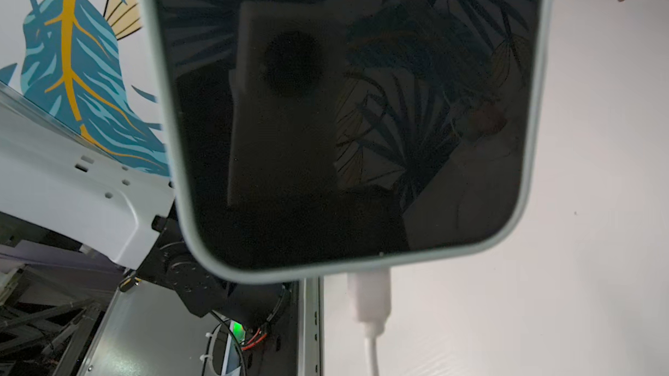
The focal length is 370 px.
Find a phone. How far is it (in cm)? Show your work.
Position in the image: (342, 7)
Endpoints: (160, 81), (543, 81)
Apparent size = 543 - 160 = 383 px
Real size: about 7.3 cm
Distance = focal length * real size / apparent size = 370 * 7.3 / 383 = 7.1 cm
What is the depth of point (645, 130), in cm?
24.8
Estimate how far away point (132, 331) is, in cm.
63.1
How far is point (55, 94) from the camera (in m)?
0.554
